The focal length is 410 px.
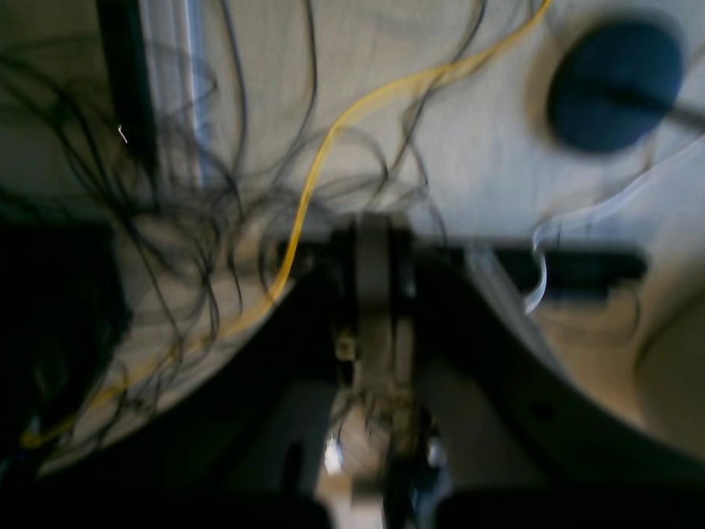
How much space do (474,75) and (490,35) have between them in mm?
25

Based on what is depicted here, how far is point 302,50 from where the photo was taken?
0.840 ft

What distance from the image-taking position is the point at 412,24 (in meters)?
0.252

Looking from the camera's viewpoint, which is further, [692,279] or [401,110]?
[692,279]

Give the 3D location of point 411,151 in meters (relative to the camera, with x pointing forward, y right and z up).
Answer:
(0.293, 0.042, 0.081)

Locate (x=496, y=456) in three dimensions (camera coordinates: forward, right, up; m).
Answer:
(0.060, 0.021, -0.028)

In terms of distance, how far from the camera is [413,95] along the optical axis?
0.896ft

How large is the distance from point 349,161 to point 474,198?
0.329 ft

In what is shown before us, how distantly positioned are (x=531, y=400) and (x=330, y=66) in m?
0.253

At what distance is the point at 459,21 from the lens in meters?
0.253

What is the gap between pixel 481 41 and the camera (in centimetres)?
25.8

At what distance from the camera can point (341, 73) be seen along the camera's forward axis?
0.868 feet

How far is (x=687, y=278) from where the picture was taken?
365 millimetres

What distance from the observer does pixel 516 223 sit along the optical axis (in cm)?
32.6

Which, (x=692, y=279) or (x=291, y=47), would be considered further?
(x=692, y=279)

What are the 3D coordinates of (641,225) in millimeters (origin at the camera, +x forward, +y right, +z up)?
(334, 247, 33)

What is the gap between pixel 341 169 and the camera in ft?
0.970

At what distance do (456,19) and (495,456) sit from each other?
26.7cm

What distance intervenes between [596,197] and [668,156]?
0.201 ft

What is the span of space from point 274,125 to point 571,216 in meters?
0.241
